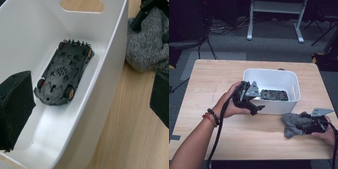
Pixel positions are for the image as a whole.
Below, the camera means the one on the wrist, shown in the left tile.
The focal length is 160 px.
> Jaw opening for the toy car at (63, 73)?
~6.7 centimeters
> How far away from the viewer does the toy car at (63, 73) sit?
~28.6 centimeters
